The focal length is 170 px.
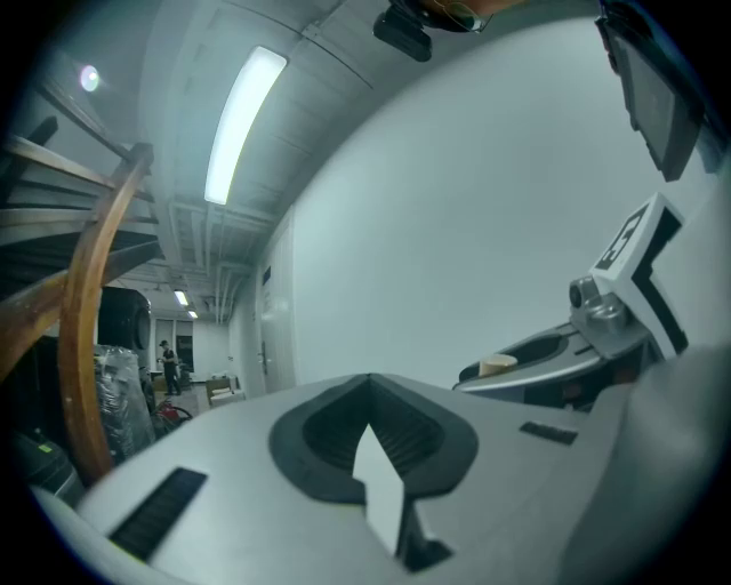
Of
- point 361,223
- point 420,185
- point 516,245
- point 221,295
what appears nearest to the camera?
point 516,245

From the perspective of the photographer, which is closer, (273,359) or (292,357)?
(292,357)

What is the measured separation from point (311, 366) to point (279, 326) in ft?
1.52

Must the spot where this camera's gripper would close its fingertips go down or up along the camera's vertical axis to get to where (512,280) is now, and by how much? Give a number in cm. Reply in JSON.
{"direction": "up", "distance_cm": 7.6}

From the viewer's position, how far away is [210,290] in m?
2.20

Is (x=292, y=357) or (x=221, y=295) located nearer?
(x=292, y=357)

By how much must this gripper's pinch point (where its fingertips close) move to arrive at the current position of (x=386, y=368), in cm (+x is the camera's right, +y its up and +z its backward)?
(5.3, -17.4, -37.0)

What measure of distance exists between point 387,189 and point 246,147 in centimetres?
86.4

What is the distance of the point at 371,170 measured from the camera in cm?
63.0

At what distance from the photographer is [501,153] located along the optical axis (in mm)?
306

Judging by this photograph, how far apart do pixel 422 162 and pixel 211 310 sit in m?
3.44

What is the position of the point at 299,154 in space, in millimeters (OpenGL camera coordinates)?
(-483, 1003, -1024)

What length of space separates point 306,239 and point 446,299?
819 mm

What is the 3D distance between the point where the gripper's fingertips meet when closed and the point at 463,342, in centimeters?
32.7

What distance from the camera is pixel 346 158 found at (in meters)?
0.78

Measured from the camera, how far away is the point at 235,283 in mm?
2109

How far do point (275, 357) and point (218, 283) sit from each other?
1.81 metres

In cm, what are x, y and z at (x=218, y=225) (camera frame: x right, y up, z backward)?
(-130.9, 58.6, -120.6)

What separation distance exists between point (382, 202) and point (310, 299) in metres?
0.55

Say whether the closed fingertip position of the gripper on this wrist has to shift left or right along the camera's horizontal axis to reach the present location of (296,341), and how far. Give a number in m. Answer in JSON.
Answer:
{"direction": "left", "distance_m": 0.384}

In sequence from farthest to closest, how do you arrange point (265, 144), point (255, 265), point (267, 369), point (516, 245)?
point (255, 265)
point (267, 369)
point (265, 144)
point (516, 245)

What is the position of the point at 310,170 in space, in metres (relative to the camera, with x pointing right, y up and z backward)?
(-0.409, 0.888, -1.085)

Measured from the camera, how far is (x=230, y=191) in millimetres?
890

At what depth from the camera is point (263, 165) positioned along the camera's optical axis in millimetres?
1016

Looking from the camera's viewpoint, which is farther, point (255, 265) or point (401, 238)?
point (255, 265)

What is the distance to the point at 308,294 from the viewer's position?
0.83 metres

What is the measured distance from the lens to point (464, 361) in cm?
34.2
